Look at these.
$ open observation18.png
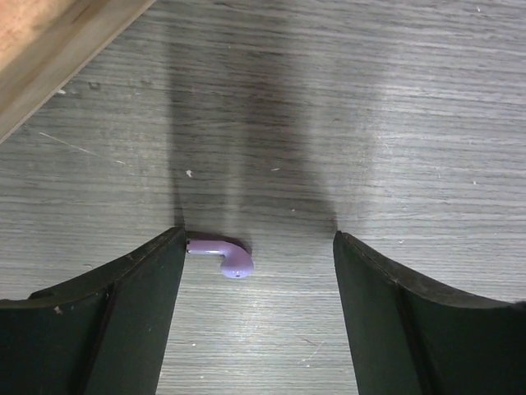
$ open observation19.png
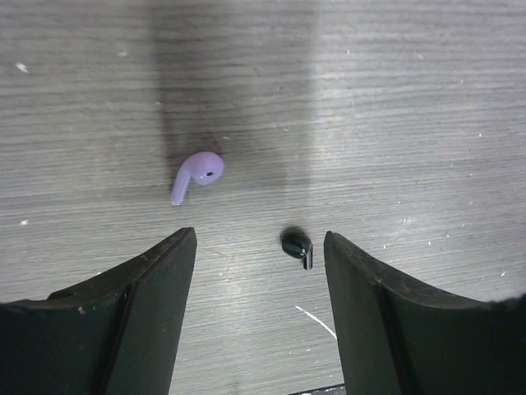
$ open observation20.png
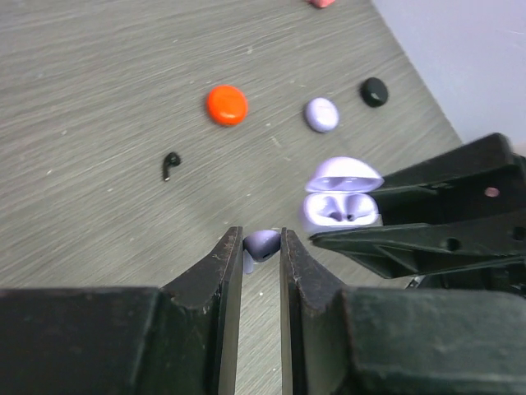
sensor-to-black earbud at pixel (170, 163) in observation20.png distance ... 34.0 centimetres.
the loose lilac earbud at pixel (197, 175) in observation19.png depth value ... 15.3 centimetres.
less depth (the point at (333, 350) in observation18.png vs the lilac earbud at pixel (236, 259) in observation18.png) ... The lilac earbud at pixel (236, 259) in observation18.png.
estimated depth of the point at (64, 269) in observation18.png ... 15.6 centimetres.
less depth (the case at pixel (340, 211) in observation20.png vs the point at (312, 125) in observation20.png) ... The case at pixel (340, 211) in observation20.png.
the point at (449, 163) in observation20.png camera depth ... 19.9 centimetres.
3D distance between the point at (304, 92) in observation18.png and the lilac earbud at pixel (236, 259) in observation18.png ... 8.1 centimetres.
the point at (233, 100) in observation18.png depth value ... 12.4 centimetres.
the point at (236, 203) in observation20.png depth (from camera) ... 36.7 centimetres.
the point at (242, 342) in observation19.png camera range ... 23.8 centimetres.
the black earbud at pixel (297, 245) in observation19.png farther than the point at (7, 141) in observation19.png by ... 5.3 centimetres.
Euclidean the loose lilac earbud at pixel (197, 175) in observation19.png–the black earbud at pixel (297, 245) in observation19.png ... 7.1 centimetres.
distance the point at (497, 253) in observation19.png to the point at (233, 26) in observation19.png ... 24.8 centimetres.
